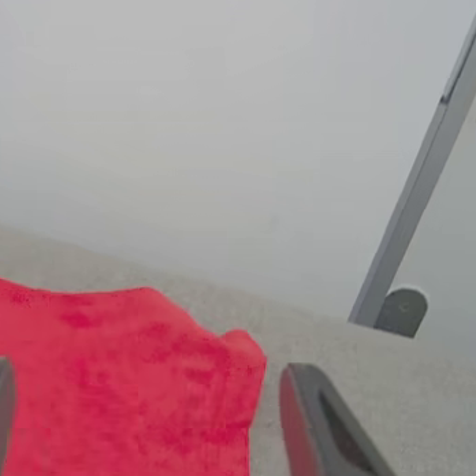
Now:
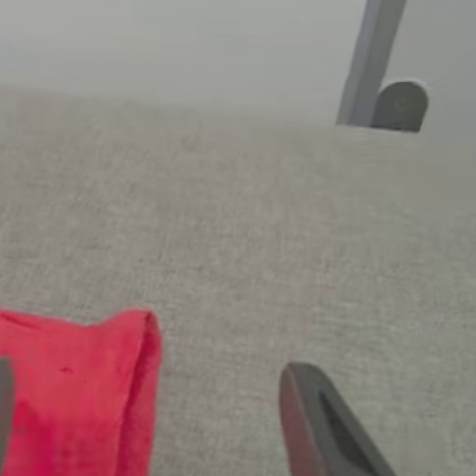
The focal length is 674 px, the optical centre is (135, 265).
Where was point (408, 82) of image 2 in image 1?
[411, 290]
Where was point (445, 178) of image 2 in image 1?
[444, 382]
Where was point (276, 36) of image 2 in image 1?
[311, 239]
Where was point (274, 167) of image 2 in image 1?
[317, 355]
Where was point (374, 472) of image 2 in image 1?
on the gripper
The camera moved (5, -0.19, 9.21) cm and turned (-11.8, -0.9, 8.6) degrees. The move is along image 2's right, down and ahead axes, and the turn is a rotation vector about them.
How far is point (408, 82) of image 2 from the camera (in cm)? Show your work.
In image 1: (411, 290)
Lens distortion: small
Without the rotation = (411, 290) rotated by (11.8, 0.9, -8.6) degrees = (419, 106)
Parallax in y = 106 − 82 = 24 px
Pixels from centre = 106 − 265 = -159 px
Depth = (focal length × move down − pixels from centre × move ahead) ÷ parallax = (674 × (-0.19) − (-159) × 9.21) ÷ 24 = (-128.06 − (-1464.39)) ÷ 24 = 1336.33 ÷ 24 = 55.7 cm
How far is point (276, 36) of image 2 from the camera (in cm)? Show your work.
In image 1: (311, 239)
Lens distortion: small
Without the rotation = (311, 239) rotated by (11.8, 0.9, -8.6) degrees = (312, 69)
Parallax in x = 312 − 276 = 36 px
Pixels from centre = 312 − 135 = 177 px
Depth = (focal length × move right − pixels from centre × move ahead) ÷ parallax = (674 × 5 − 177 × 9.21) ÷ 36 = (3370 − 1630.17) ÷ 36 = 1739.83 ÷ 36 = 48.3 cm
